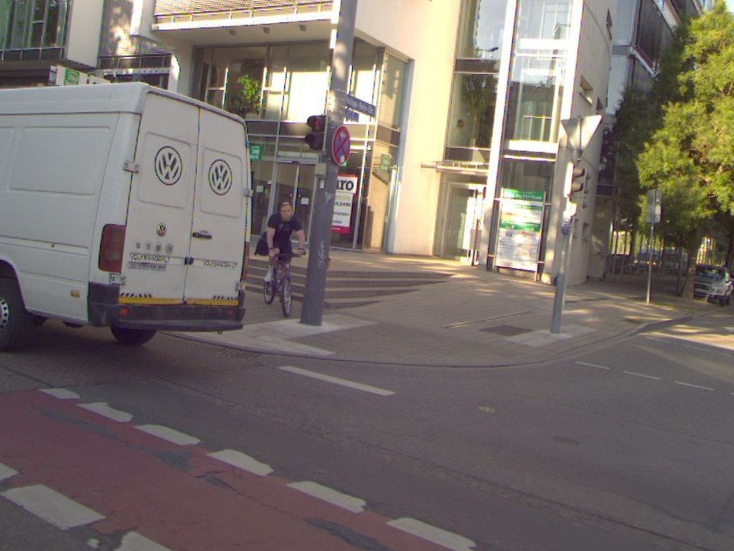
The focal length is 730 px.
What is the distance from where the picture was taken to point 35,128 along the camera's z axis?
6914 millimetres

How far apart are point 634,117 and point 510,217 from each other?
10.0 m

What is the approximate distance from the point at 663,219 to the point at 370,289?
565 inches

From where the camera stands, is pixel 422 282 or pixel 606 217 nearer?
pixel 422 282

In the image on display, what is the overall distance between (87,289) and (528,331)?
30.6 ft

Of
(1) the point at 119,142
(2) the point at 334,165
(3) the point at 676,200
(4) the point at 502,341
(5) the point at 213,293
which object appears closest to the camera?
(1) the point at 119,142

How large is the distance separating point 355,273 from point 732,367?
7400mm

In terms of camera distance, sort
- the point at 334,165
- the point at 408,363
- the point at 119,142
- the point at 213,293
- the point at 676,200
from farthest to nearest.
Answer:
the point at 676,200
the point at 334,165
the point at 408,363
the point at 213,293
the point at 119,142

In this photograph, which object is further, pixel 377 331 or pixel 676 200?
pixel 676 200

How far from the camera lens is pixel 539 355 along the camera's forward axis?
11536 millimetres

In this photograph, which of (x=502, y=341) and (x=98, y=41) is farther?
(x=98, y=41)

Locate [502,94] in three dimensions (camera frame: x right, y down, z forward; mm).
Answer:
(4303, -5523, 23065)

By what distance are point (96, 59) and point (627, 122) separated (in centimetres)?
2210

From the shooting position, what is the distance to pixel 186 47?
2713 cm

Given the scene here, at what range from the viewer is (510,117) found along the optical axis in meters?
24.4

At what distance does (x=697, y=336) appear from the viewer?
17.7 metres

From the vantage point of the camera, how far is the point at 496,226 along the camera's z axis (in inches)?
1024

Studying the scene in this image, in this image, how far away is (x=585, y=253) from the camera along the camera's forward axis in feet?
91.2

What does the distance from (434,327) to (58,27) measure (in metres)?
24.2

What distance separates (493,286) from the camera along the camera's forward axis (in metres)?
19.7

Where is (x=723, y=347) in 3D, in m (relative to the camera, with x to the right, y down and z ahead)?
(7.58, 1.46, 15.99)

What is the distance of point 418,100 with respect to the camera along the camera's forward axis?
979 inches

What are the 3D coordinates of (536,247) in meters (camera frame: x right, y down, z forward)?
(5.24, -0.85, 22.94)
